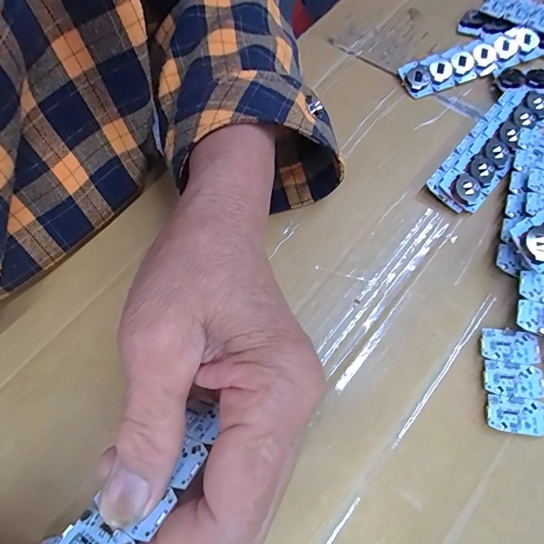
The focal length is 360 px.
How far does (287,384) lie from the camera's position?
10.4 cm

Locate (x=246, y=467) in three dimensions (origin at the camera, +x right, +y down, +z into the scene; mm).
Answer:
(-8, 57, 100)

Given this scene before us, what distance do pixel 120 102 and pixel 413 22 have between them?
0.836ft

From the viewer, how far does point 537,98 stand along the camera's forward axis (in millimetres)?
269

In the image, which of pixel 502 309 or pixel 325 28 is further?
pixel 325 28

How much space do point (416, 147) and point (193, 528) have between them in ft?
0.86

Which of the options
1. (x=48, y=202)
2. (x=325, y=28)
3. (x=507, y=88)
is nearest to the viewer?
(x=48, y=202)

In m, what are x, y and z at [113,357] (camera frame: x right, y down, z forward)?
(-0.093, 0.050, 0.198)

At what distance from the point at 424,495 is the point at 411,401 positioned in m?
0.04

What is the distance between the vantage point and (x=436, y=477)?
18.0cm

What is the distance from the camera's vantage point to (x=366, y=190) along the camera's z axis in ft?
0.83

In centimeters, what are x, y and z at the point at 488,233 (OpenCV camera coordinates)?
(13.6, -2.3, 23.8)

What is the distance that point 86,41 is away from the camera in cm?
18.7

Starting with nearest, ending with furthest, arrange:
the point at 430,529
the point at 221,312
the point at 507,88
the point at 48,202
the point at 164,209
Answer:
the point at 221,312
the point at 430,529
the point at 48,202
the point at 164,209
the point at 507,88

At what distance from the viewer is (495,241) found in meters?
0.24

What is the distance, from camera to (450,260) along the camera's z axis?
0.756ft

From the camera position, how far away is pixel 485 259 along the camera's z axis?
9.16 inches

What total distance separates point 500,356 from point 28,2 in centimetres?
29.5

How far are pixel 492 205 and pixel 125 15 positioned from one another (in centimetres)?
24.0

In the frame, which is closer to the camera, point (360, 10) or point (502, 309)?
point (502, 309)

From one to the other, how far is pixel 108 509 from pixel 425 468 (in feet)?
0.50

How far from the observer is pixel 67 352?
0.655 ft

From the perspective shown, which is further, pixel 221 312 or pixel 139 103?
pixel 139 103
